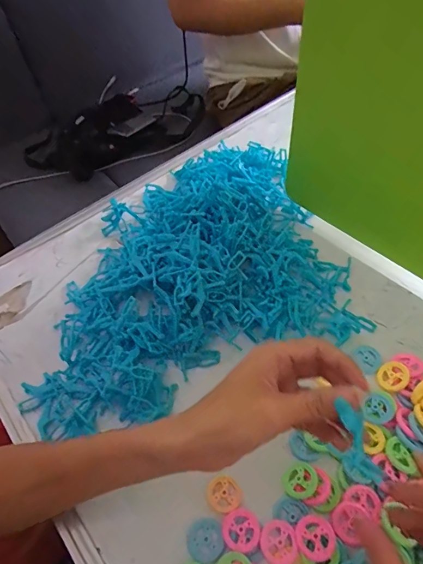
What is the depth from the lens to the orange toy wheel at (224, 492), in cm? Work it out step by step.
Opposite edges: (223, 475), (223, 515)
True size parallel to the image plane ≈ 3.4 cm
Size in pixels = 515 - 475 = 40 px
Focal length ≈ 380 px
Distance from the camera = focal length * true size / size in pixels = 380 * 3.4 / 40 = 32.3 cm
